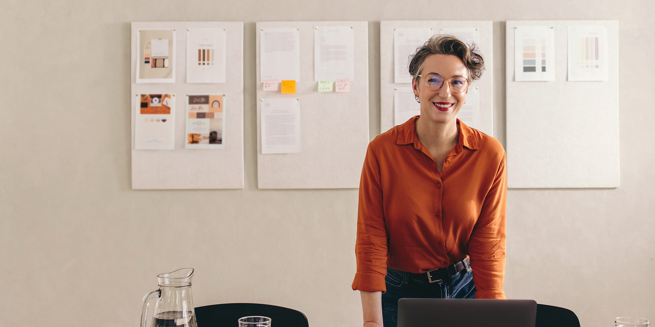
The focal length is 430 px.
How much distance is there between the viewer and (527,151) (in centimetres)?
241

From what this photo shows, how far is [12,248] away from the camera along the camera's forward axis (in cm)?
245

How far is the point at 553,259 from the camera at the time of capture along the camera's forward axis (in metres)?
2.41

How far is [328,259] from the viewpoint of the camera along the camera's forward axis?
7.95 feet

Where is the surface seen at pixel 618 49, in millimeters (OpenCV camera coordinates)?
(1647, -645, 2418)

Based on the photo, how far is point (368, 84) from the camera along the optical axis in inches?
95.7

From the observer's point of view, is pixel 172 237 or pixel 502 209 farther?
pixel 172 237

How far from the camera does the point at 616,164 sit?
2.40 meters

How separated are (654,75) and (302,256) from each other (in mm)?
2240

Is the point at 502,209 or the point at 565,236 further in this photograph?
the point at 565,236

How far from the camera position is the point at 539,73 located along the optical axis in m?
2.41

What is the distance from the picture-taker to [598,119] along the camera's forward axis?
2.41 meters

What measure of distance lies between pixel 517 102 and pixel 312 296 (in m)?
1.59

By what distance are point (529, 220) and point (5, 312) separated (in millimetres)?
3031

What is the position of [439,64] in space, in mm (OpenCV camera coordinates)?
(342, -301, 1303)

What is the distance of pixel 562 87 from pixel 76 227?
2881 mm

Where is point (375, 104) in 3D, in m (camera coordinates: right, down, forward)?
(0.27, -0.34, 2.44)

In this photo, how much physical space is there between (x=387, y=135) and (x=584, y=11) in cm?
177

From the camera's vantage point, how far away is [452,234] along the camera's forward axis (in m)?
1.38

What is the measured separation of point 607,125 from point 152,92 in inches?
101
